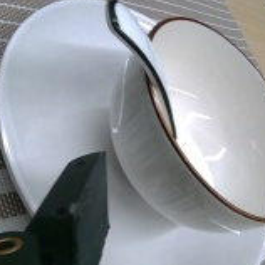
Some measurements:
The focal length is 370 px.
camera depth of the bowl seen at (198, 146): 0.22 m
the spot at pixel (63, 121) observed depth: 0.20 m
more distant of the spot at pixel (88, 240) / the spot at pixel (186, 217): The spot at pixel (186, 217)
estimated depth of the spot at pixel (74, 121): 0.20 m
